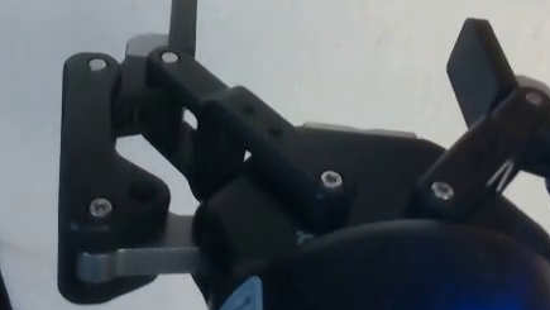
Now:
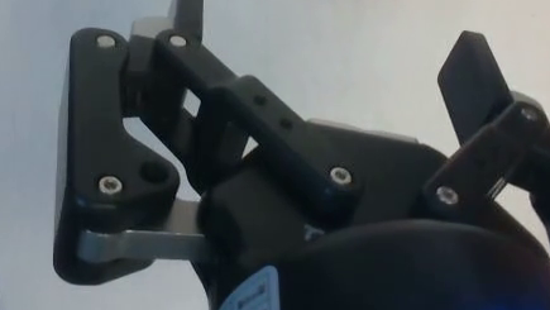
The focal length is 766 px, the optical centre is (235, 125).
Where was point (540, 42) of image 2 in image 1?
out of view
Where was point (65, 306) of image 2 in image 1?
[29, 171]
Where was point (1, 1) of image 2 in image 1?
out of view
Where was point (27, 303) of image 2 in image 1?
out of view
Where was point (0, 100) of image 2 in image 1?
out of view
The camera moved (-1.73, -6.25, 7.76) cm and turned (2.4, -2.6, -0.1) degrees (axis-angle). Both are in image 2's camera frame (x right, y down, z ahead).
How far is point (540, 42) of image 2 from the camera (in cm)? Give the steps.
Same point in image 1: out of view, so can't triangulate
Estimated depth ≈ 36.9 cm
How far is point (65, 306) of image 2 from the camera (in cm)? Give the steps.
Same point in image 1: (29, 171)
Lens distortion: small
Corrected for the turn = (29, 171) rotated by (-2.4, 2.6, 0.1) degrees = (65, 202)
Shift in y = 202 - 306 = -104 px
Pixels from centre = 202 - 125 = 77 px
Depth = (focal length · move down - pixels from centre · move ahead) / shift = (766 · (-6.25) - 77 · 7.76) / (-104) = (-4787.5 - 597.52) / (-104) = -5385.02 / (-104) = 51.8 cm
